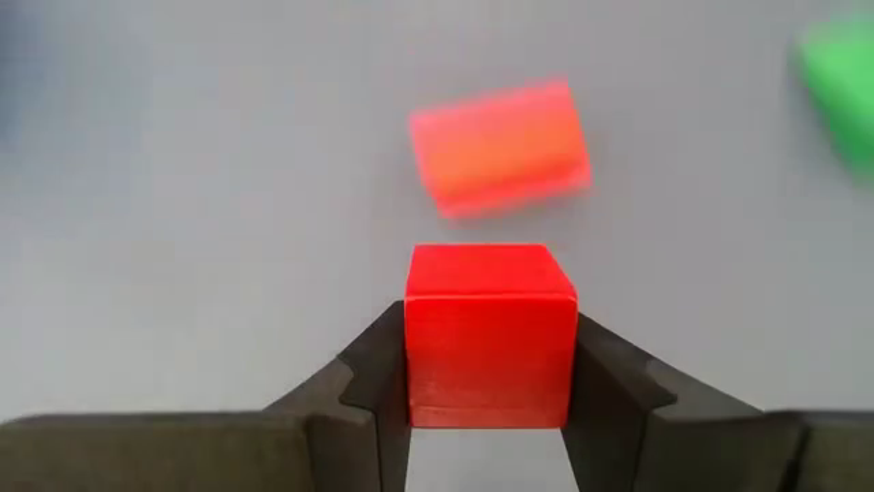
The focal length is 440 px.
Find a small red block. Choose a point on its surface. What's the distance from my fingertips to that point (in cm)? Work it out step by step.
Where the fingertips would meet: at (481, 327), depth ≈ 11.0 cm
Small red block: at (488, 328), depth ≈ 8.1 cm
Ahead = object depth − fingertip depth = 8.1 − 11.0 = -2.9 cm
Right of the fingertips ≈ -0.1 cm
Down from the fingertips ≈ -0.5 cm
Straight-line distance = √(ahead² + right² + down²) = √((-2.9)² + (-0.1)² + (-0.5)²) = 2.9 cm
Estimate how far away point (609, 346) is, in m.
0.080
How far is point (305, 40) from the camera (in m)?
0.208
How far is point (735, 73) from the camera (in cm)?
18.9
